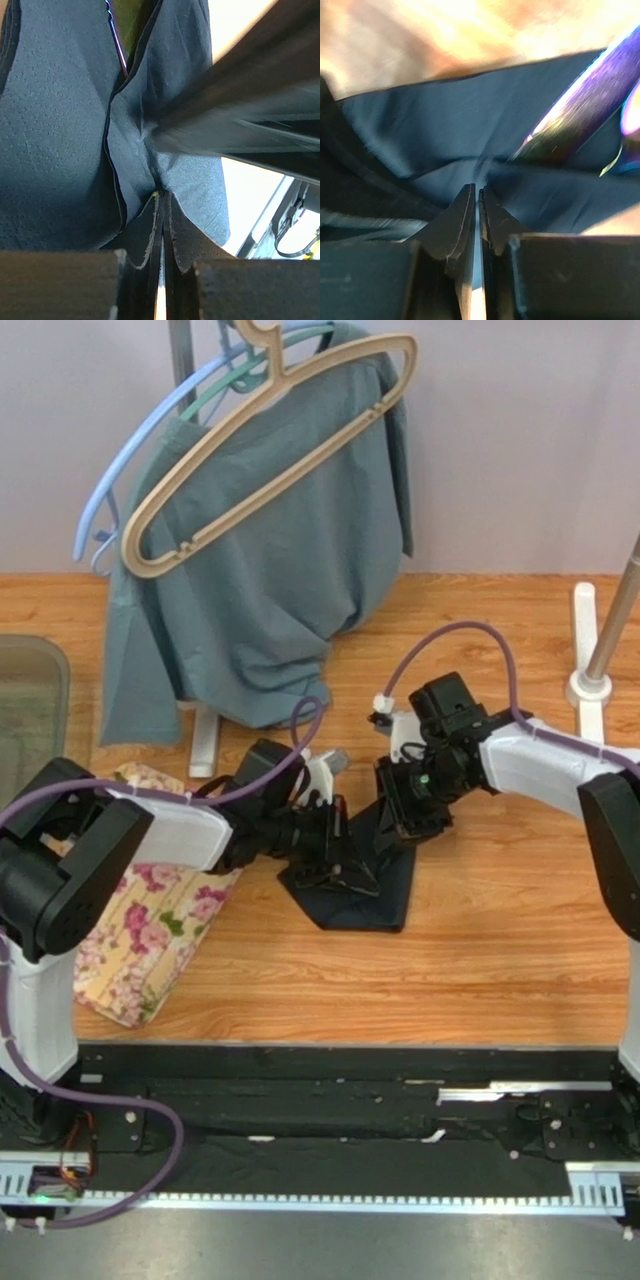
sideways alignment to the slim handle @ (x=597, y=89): 1.7 inches right.
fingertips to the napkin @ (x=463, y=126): 1.3 inches.
